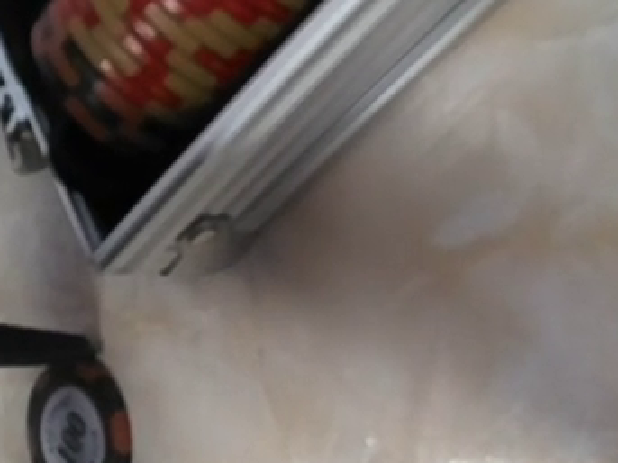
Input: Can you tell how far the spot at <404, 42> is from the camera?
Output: 0.150 metres.
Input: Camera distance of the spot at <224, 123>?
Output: 0.149 metres.
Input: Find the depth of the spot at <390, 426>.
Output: 0.166 metres.
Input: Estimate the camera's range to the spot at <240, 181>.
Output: 0.164 metres.
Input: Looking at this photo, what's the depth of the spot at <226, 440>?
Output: 0.192 metres.
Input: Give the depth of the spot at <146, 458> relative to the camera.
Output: 0.208 metres.
